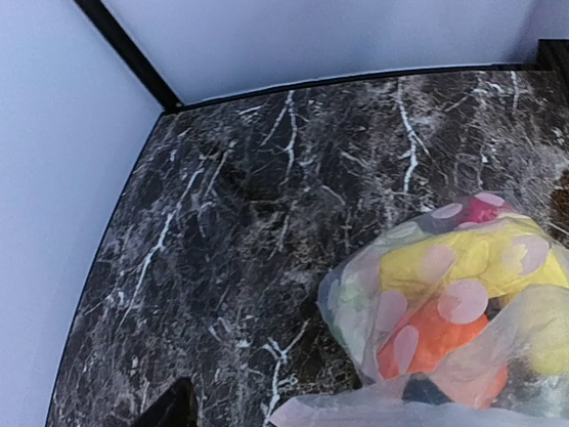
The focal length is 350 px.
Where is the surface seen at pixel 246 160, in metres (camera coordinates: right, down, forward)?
(-0.055, -0.076, 0.500)

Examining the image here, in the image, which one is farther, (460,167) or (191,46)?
(191,46)

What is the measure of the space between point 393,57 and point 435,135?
0.204 m

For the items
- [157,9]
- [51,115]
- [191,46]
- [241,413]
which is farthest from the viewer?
[191,46]

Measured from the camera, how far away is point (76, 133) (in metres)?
0.529

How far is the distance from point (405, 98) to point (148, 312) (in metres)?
0.449

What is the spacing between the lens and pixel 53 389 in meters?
0.440

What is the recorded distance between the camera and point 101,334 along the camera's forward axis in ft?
1.466

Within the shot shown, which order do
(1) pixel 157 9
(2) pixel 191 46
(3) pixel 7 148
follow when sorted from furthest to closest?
(2) pixel 191 46
(1) pixel 157 9
(3) pixel 7 148

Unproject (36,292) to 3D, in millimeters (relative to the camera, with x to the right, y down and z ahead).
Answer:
(-396, 126, 455)

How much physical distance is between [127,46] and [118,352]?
0.547m

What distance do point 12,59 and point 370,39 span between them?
1.897 ft

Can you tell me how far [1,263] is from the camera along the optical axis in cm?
40.4

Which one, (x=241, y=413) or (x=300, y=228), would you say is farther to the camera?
(x=300, y=228)

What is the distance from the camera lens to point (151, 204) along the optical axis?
0.538 m

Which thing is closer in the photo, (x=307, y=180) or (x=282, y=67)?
(x=307, y=180)

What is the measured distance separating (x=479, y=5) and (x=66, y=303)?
80.0 centimetres

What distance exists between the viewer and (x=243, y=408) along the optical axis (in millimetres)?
323

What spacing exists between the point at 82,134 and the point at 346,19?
1.585 ft

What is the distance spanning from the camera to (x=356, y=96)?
18.82 inches

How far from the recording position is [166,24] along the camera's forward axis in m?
0.549

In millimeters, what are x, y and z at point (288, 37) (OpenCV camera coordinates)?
(5, -292, 534)

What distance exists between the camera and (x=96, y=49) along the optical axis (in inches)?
21.62
